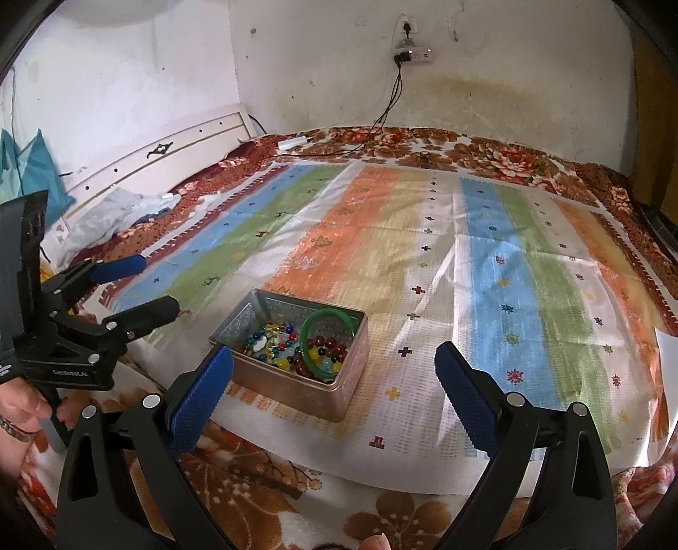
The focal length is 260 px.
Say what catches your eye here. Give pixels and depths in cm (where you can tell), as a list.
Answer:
- dark red bead bracelet [326,344]
- white headboard [170,157]: 89.2 cm
- striped cloth [424,262]: 41.0 cm
- green bangle [327,315]
- metal tin [297,387]: 20.3 cm
- floral bedspread [254,470]: 19.2 cm

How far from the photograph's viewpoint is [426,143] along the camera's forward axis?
93.6cm

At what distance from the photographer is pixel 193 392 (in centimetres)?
7.4

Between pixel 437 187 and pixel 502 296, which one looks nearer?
pixel 502 296

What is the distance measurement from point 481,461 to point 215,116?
1.560m

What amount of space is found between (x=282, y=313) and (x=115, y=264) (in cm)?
19.5

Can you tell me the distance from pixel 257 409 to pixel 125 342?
173mm

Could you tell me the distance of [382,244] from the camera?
0.464m

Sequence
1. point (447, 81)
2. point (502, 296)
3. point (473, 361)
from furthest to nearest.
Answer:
point (447, 81) → point (502, 296) → point (473, 361)

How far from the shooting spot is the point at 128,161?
72.3 centimetres

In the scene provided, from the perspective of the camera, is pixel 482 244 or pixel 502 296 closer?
pixel 502 296

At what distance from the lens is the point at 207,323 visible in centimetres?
33.7

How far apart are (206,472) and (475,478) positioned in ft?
0.828

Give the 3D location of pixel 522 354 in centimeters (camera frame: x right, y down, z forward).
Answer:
(22.9, 9.6, 25.5)

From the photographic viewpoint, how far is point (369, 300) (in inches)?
14.12

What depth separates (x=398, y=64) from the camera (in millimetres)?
807

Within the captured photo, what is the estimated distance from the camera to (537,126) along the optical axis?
2.403ft

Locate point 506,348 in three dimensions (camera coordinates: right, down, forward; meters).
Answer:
(0.210, 0.089, 0.267)
